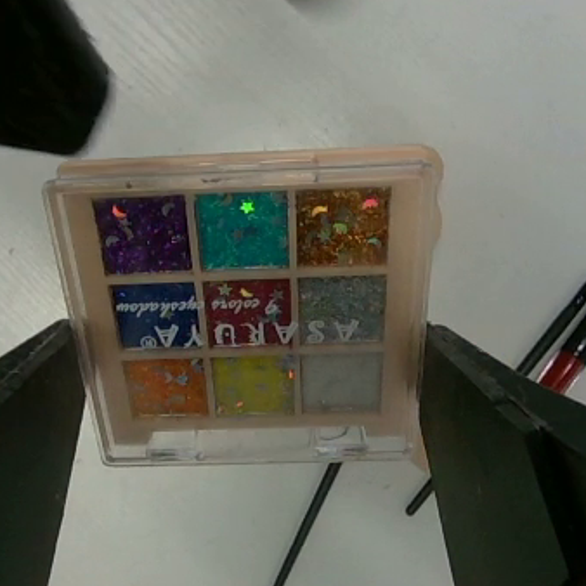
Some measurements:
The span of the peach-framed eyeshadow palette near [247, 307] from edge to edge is 6.8 centimetres.
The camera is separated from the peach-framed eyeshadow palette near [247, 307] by 13.2 centimetres.
